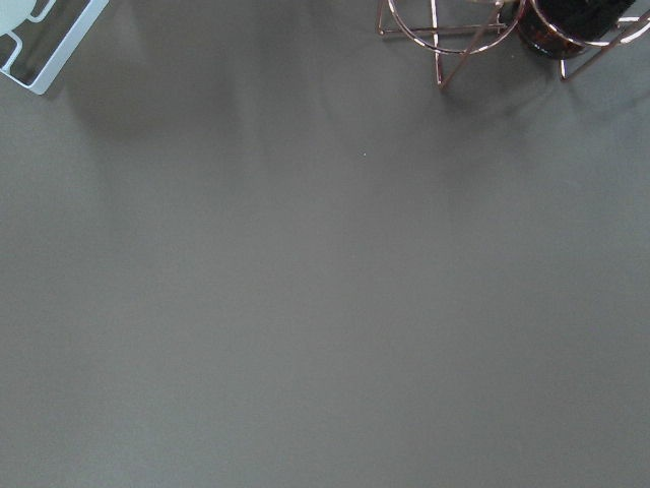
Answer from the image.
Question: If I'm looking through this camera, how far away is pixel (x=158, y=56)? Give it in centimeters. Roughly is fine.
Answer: 35 cm.

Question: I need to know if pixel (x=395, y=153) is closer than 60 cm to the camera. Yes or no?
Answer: Yes.

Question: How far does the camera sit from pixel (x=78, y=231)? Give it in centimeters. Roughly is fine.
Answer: 34 cm.

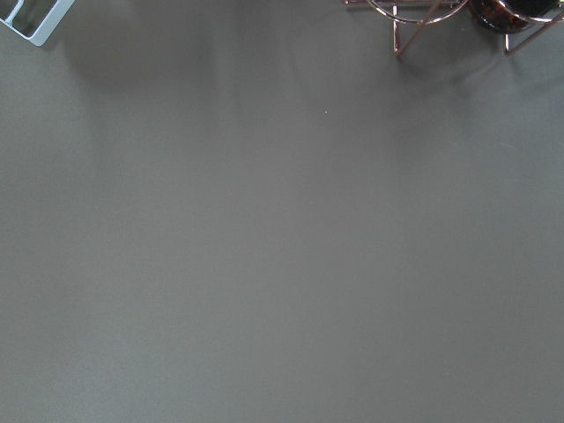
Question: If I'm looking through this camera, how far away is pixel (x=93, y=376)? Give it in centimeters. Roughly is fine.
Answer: 34 cm.

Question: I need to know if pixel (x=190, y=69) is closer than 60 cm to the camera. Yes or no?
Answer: Yes.

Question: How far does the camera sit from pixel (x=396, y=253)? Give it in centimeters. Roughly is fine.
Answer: 33 cm.

